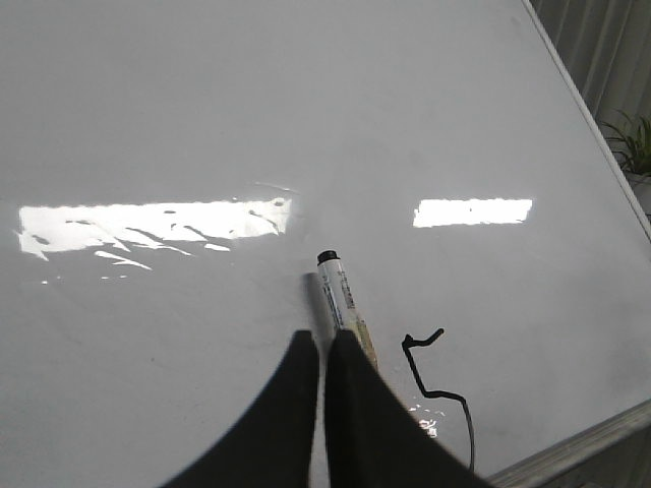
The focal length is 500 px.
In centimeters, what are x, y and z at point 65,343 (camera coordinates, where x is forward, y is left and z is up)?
(24.6, 12.7, -5.8)

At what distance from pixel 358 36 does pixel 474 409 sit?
33.8 centimetres

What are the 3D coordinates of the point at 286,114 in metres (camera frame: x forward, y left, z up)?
(0.386, 0.031, 0.084)

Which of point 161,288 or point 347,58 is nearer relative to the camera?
point 161,288

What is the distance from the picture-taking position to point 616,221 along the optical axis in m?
0.590

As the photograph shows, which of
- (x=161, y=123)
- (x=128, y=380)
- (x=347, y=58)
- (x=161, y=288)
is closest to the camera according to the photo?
(x=128, y=380)

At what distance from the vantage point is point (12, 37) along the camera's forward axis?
29.4 cm

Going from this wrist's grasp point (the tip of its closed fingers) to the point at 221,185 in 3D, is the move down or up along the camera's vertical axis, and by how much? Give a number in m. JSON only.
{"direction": "up", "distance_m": 0.058}

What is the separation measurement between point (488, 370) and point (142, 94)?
319 millimetres

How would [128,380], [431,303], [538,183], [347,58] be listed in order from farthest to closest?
[538,183]
[347,58]
[431,303]
[128,380]

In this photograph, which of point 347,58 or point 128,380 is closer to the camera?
point 128,380

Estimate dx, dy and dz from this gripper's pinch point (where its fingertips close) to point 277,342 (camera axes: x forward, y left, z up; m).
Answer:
(0.189, 0.029, -0.039)

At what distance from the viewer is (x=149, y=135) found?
315 millimetres

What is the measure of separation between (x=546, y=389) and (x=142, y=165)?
1.167ft

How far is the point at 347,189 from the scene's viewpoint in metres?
0.388

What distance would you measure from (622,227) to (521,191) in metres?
0.171

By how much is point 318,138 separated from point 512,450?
0.272 m

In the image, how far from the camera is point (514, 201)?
0.500 m

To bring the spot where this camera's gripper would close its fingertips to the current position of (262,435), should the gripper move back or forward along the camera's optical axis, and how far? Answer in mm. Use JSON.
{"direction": "back", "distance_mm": 45}

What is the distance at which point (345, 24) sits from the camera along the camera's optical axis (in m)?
0.470

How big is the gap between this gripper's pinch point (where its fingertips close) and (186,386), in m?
0.176

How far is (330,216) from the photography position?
1.208 ft

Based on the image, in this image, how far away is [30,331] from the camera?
9.46 inches

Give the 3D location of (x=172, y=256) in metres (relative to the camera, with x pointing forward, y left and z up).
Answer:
(0.292, 0.089, -0.019)

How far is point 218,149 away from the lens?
1.113 feet

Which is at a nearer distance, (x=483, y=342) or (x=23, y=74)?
(x=23, y=74)

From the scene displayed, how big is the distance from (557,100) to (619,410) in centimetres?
37.5
